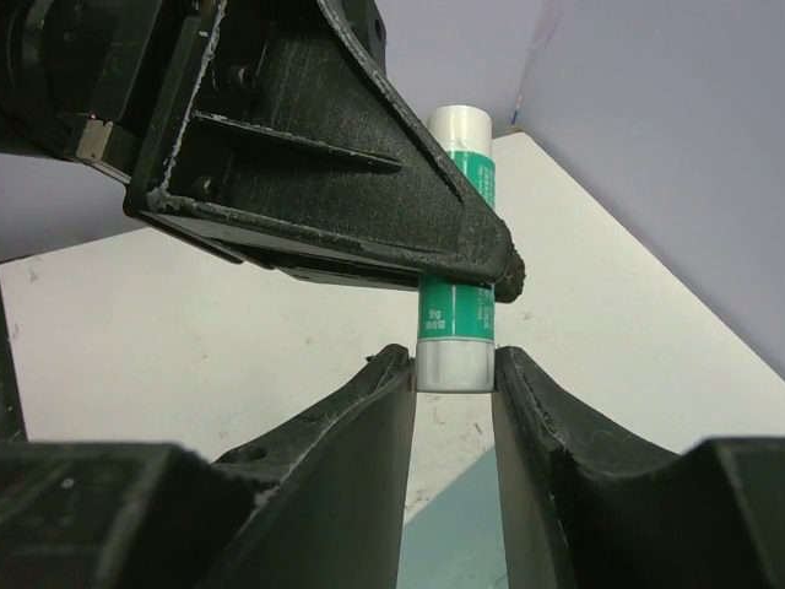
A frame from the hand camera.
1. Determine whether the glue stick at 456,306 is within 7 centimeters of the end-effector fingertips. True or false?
True.
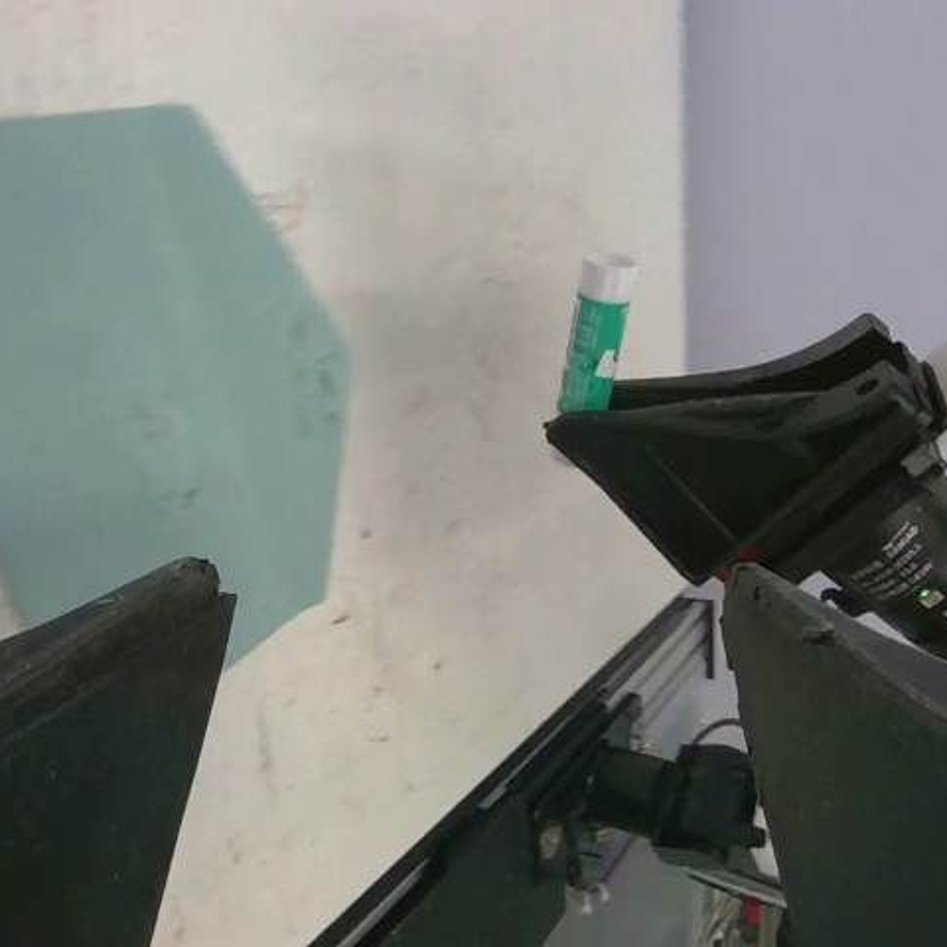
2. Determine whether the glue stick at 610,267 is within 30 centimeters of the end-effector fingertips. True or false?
True.
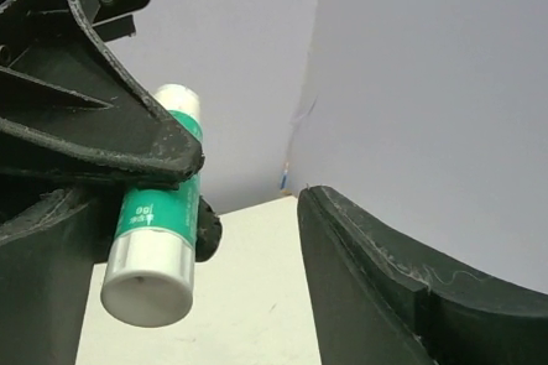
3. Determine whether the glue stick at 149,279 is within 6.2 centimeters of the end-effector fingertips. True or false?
True.
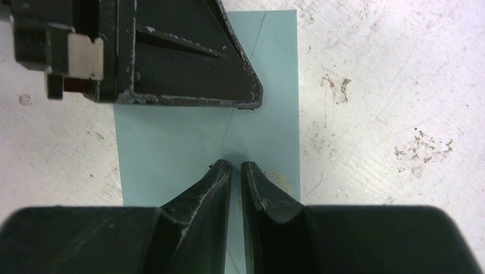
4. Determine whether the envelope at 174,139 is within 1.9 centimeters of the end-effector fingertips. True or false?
False.
